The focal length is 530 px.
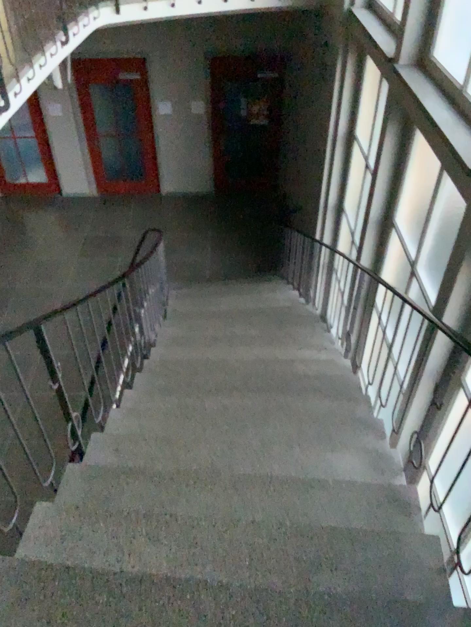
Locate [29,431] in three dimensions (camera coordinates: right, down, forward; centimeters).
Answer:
(-84, 51, 216)

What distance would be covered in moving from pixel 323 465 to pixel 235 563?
32.2 inches

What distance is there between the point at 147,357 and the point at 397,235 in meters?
2.17

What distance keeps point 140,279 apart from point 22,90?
1572mm

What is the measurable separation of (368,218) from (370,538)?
2.95 m

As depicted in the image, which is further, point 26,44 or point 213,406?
point 26,44

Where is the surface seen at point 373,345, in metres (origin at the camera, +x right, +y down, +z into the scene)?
(1.20, 0.33, 4.53)

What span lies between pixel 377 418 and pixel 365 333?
1.54 metres

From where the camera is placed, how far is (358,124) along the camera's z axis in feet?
15.8

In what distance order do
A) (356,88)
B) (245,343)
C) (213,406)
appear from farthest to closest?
1. (356,88)
2. (245,343)
3. (213,406)

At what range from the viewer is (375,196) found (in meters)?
4.28

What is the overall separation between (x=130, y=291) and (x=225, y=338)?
3.72ft

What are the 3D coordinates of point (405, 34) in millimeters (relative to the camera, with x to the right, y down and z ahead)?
(1154, -1849, 3557)

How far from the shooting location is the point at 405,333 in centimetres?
409

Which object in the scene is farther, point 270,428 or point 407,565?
point 270,428

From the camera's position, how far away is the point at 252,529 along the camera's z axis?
2068 millimetres

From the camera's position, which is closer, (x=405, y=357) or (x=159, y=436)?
(x=159, y=436)

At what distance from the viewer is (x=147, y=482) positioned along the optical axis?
92.8 inches

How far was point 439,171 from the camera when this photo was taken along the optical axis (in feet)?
10.4

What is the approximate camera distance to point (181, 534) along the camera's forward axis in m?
2.02

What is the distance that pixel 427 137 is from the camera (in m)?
2.81

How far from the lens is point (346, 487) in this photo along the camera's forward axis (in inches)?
94.0

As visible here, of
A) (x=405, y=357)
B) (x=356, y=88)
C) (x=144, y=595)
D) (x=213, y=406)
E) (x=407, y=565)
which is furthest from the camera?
(x=356, y=88)
